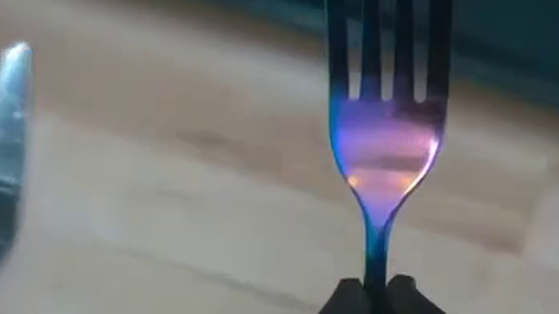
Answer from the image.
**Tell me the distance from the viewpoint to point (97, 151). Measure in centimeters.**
I'd estimate 22.0 centimeters.

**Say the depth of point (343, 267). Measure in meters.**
Looks like 0.210 meters.

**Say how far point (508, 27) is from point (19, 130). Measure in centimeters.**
The distance is about 20.4 centimeters.

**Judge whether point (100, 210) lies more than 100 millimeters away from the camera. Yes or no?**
Yes.

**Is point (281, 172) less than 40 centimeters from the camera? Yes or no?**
Yes.

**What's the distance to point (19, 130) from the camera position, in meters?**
0.223 meters or so.

